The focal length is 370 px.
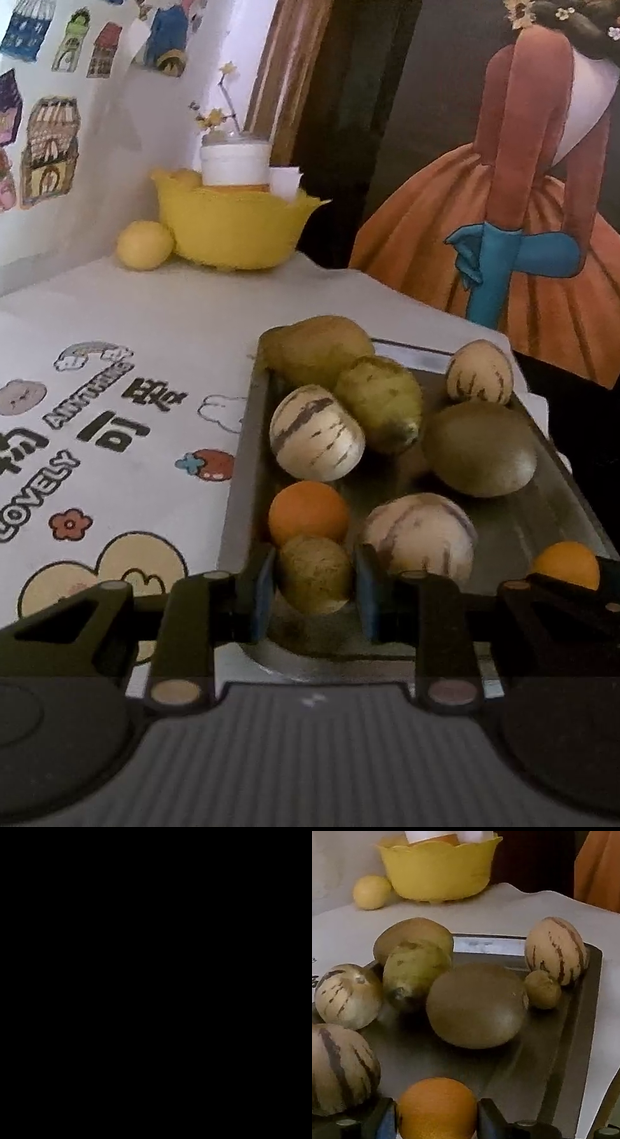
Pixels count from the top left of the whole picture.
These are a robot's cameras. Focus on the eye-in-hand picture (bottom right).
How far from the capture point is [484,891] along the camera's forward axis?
2.147ft

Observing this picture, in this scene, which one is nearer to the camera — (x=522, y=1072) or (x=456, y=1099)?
(x=456, y=1099)

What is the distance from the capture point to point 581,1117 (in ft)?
0.594

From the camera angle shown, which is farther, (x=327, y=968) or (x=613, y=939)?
(x=613, y=939)

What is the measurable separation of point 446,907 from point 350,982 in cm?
34.3

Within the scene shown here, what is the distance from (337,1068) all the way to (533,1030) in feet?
0.447

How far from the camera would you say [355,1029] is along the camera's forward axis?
258 millimetres

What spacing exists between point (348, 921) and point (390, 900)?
0.114 meters

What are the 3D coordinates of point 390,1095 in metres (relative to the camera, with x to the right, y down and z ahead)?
(-0.043, 0.062, 0.204)

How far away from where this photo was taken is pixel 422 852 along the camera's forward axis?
1.709 ft

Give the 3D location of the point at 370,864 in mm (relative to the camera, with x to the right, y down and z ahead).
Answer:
(-166, -218, 637)

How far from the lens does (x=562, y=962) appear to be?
0.946 ft

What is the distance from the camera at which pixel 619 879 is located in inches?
29.96

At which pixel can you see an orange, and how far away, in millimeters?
(436, 1114), 130 millimeters

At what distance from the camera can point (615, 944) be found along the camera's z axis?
0.420 m

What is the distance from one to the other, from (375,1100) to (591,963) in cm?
21.2

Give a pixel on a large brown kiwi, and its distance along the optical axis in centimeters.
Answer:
(475, 1005), 21.9 centimeters

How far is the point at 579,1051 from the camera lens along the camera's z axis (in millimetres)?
205

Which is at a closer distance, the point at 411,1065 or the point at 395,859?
the point at 411,1065

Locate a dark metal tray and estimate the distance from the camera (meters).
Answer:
(583, 1017), 0.235 meters

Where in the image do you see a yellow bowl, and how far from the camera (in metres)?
(440,870), 0.544 metres
